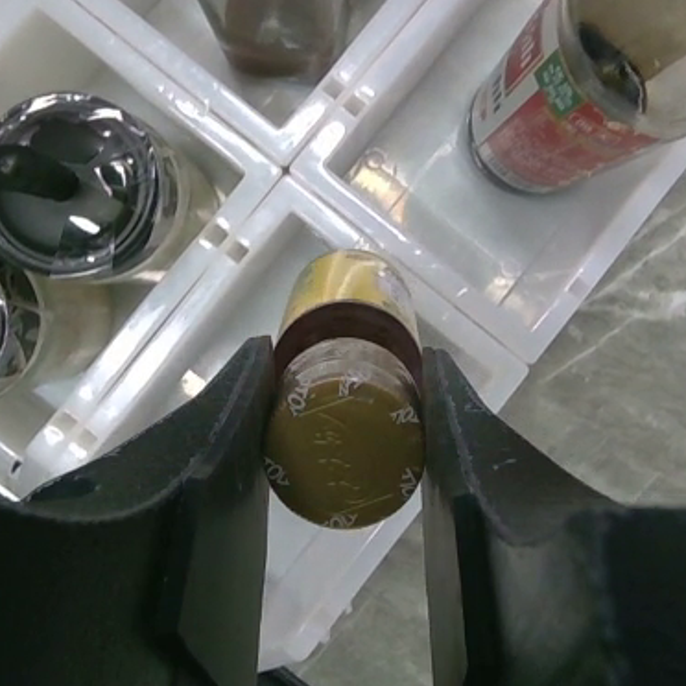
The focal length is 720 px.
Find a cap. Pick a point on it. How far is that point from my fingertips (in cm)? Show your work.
Where the fingertips would meet: at (357, 363), depth ≈ 14.9 cm
Cap: at (70, 185), depth ≈ 22.4 cm
Ahead = object depth - fingertip depth = 22.4 - 14.9 = 7.5 cm
Right of the fingertips ≈ -9.2 cm
Down from the fingertips ≈ -4.6 cm
Straight-line distance = √(ahead² + right² + down²) = √(7.5² + (-9.2)² + (-4.6)²) = 12.7 cm
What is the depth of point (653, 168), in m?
0.282
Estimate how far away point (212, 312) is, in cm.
27.2
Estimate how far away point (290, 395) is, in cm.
11.2
